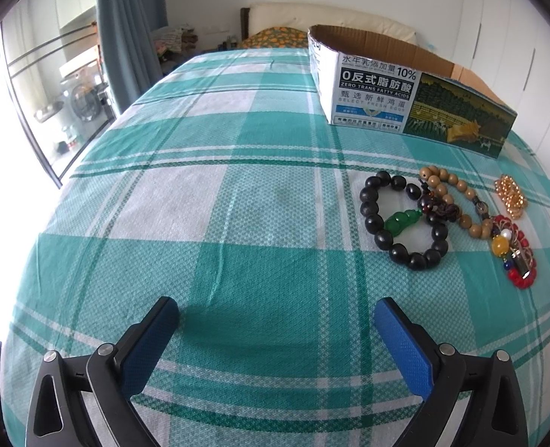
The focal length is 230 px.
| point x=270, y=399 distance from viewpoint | 8.2 centimeters |
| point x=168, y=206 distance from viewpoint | 15.4 centimeters |
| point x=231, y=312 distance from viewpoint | 10.9 centimeters |
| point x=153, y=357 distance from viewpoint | 7.5 centimeters |
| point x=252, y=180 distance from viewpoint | 16.8 centimeters |
